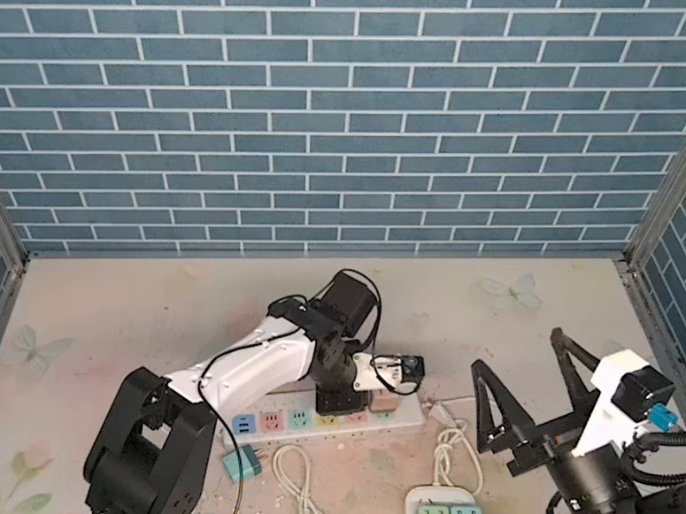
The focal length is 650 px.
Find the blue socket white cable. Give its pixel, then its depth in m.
(293, 464), 0.965 m
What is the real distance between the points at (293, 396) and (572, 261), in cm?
62.7
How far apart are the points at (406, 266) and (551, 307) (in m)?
0.27
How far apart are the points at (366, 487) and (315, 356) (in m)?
0.32
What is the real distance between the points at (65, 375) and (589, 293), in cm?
94.1
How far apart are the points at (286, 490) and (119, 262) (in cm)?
56.9
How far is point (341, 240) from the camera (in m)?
1.25
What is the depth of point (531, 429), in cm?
52.5
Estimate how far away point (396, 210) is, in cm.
119.0
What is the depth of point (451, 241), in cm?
125.8
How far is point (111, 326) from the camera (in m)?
1.13
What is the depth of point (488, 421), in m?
0.58
